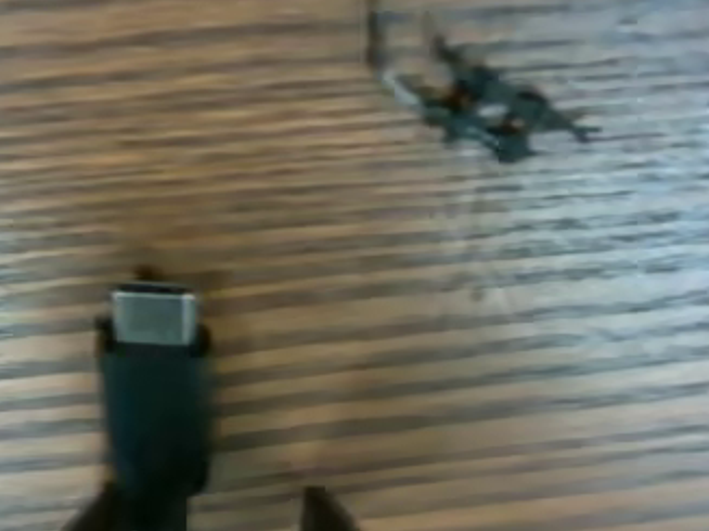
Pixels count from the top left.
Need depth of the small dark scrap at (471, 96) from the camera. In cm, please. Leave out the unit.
6.9
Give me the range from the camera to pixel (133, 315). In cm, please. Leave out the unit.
7.1
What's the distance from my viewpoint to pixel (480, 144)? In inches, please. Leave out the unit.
2.9
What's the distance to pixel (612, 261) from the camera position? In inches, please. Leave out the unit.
3.4
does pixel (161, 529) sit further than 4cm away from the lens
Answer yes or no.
yes
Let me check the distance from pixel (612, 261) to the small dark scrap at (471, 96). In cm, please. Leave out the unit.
2.8
